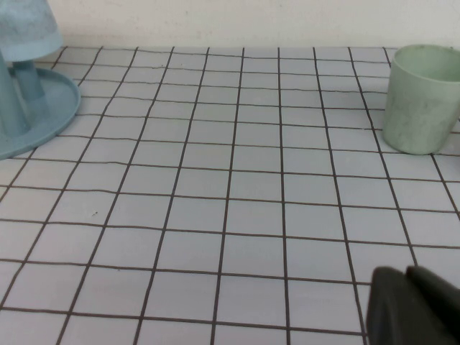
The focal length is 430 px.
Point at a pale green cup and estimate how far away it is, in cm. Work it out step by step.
Position in the image: (420, 99)
Opposite edges: (417, 154), (430, 45)
Apparent size = √((430 − 417)² + (154 − 45)²) = 110 px
True size ≈ 9.8 cm
Distance = focal length × true size ÷ apparent size = 430 × 9.8 ÷ 110 = 38.3 cm
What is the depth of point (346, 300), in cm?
27.8
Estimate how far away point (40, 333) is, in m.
0.257
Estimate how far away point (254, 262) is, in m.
0.298
